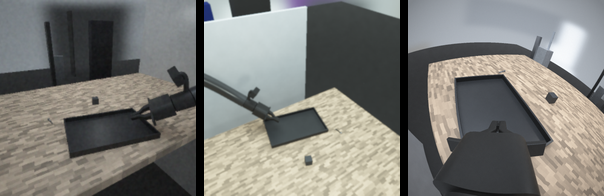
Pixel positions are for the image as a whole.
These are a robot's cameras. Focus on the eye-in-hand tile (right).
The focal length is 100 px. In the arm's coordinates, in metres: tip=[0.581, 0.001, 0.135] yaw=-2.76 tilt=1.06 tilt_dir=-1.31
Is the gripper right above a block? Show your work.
Block: pixel (551, 98)
Spot straight below the gripper: (495, 135)
Error right in the picture ~ 0.176 m
Error up in the picture ~ 0.140 m
Picture right, in the arm's axes = (cos(yaw), sin(yaw)) = (cos(-2.76), sin(-2.76)) = (-0.928, -0.372)
Picture up, in the arm's axes = (-sin(yaw), cos(yaw)) = (0.372, -0.928)
Move = error right * picture right + error up * picture up = 0.176 * (-0.928, -0.372) + 0.140 * (0.372, -0.928) = (-0.111, -0.195) m
Target = tip + move = (0.581, 0.001) + (-0.111, -0.195) = (0.470, -0.194) m
Length of the move = sqrt((-0.111)**2 + (-0.195)**2) = 0.224 m
Lined up (within 0.02 m)? 0.224 >= 0.02, so no
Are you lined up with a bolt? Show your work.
Bolt: pixel (502, 71)
Spot straight below the gripper: (495, 135)
Error right in the picture ~ 0.002 m
Error up in the picture ~ 0.289 m
Picture right, in the arm's axes = (cos(yaw), sin(yaw)) = (cos(-2.76), sin(-2.76)) = (-0.928, -0.372)
Picture up, in the arm's axes = (-sin(yaw), cos(yaw)) = (0.372, -0.928)
Move = error right * picture right + error up * picture up = 0.002 * (-0.928, -0.372) + 0.289 * (0.372, -0.928) = (0.106, -0.269) m
Target = tip + move = (0.581, 0.001) + (0.106, -0.269) = (0.687, -0.268) m
Length of the move = sqrt(0.106**2 + (-0.269)**2) = 0.289 m
Lined up (within 0.02 m)? 0.289 >= 0.02, so no
